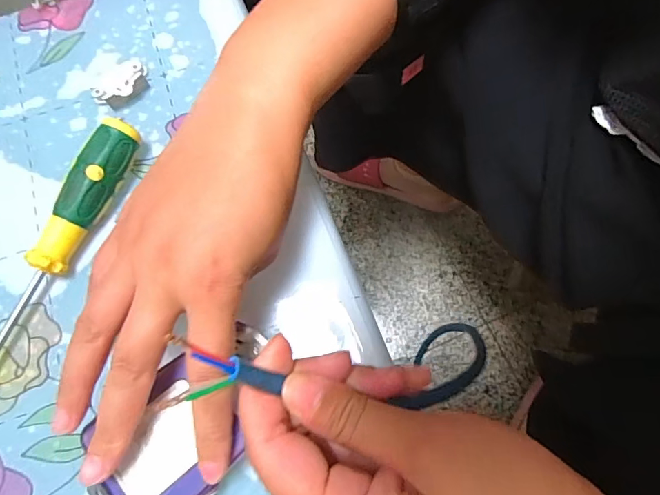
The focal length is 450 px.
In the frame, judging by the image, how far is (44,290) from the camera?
27.7 centimetres

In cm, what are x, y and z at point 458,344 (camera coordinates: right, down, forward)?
(19.5, 14.6, 67.5)

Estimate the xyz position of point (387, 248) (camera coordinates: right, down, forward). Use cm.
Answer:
(9.4, 0.2, 73.3)

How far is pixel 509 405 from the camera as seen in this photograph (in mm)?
640

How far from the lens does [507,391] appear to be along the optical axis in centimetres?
64.9

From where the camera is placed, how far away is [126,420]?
0.640 ft

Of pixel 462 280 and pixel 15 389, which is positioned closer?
pixel 15 389

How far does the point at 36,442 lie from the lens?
251mm

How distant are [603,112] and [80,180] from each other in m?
0.37

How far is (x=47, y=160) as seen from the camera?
0.30 metres

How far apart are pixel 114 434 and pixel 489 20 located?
355 millimetres

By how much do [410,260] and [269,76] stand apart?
0.55 m

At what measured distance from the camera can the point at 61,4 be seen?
0.35m

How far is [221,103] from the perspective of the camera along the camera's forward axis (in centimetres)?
20.6

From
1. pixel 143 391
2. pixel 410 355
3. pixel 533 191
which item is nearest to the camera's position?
pixel 143 391

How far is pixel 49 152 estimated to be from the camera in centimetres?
30.6

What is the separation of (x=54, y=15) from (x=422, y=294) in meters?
0.56

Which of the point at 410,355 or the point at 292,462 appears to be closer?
the point at 292,462

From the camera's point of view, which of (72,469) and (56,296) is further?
(56,296)

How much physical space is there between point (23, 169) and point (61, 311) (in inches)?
4.07

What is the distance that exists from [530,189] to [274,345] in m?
0.29

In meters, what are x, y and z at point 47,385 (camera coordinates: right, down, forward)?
(-0.158, 0.077, 0.260)

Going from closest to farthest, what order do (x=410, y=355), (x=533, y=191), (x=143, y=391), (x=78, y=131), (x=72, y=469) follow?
(x=143, y=391) < (x=72, y=469) < (x=78, y=131) < (x=533, y=191) < (x=410, y=355)
